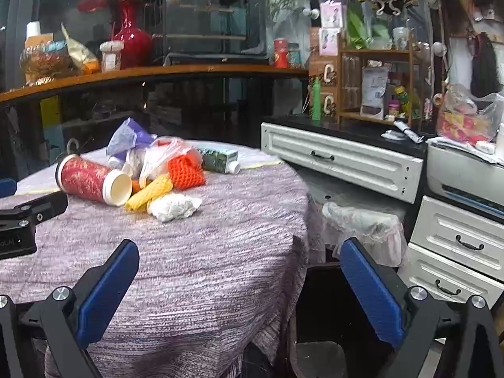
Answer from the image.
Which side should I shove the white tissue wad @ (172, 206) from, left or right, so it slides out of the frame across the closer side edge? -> right
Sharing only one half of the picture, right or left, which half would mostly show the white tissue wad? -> left
